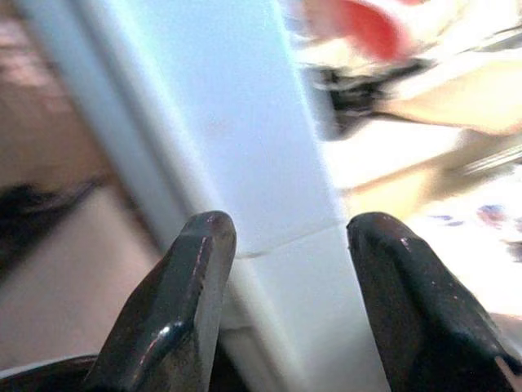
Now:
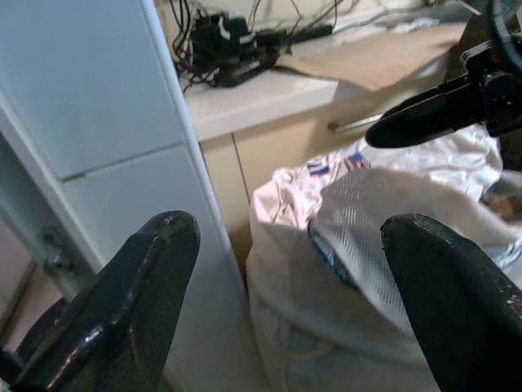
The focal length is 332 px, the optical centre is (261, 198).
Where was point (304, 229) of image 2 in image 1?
hidden
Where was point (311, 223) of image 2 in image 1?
hidden
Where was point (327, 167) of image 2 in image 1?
[460, 220]
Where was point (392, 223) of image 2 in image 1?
on the gripper
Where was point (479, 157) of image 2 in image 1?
out of view
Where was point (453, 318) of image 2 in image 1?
on the gripper
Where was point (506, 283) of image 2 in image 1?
on the gripper
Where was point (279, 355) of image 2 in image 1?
out of view
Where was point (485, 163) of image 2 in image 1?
out of view
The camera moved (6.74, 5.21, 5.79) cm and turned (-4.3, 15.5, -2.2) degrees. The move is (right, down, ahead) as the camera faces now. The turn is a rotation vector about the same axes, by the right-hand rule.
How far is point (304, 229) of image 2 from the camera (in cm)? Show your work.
Match in image 1: hidden, so can't triangulate
Depth ~ 33.0 cm
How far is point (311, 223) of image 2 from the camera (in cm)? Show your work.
Match in image 1: hidden, so can't triangulate
Depth ~ 31.4 cm
